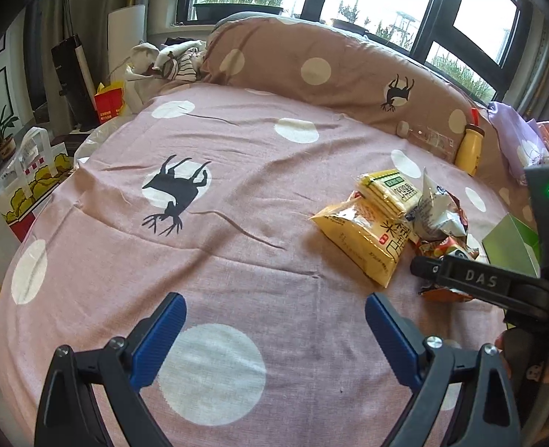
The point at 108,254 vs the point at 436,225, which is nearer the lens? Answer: the point at 108,254
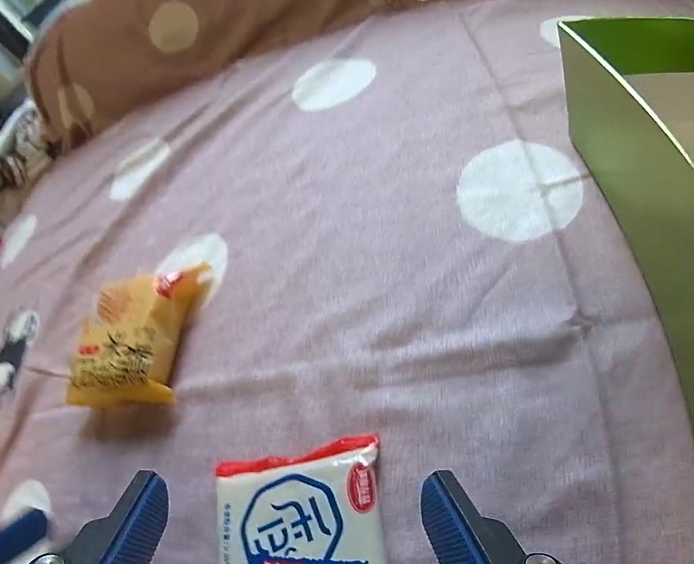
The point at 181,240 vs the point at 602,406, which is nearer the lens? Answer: the point at 602,406
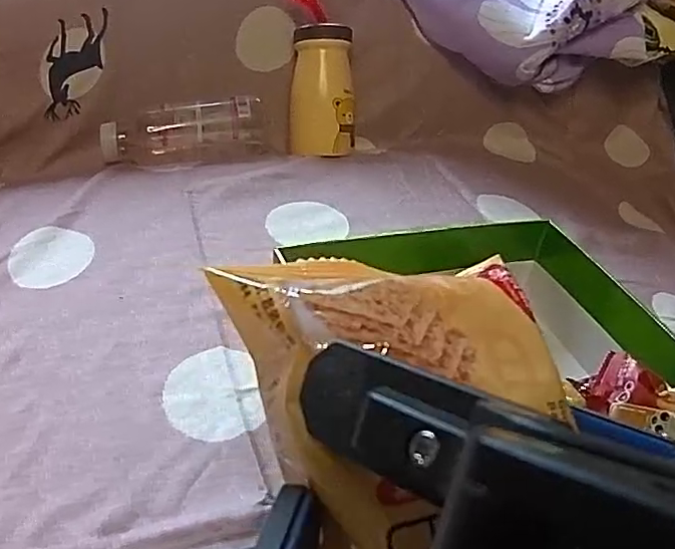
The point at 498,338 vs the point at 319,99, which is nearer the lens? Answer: the point at 498,338
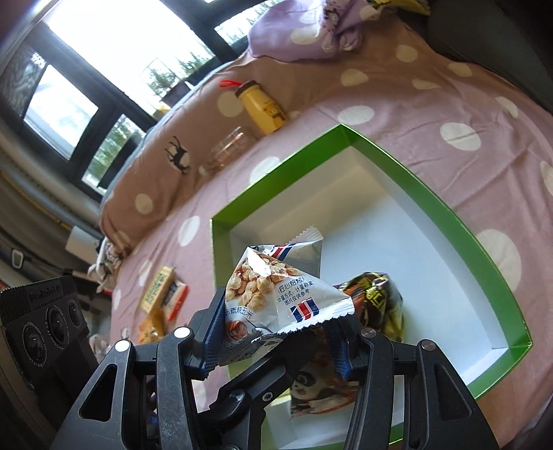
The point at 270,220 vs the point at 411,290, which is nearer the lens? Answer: the point at 411,290
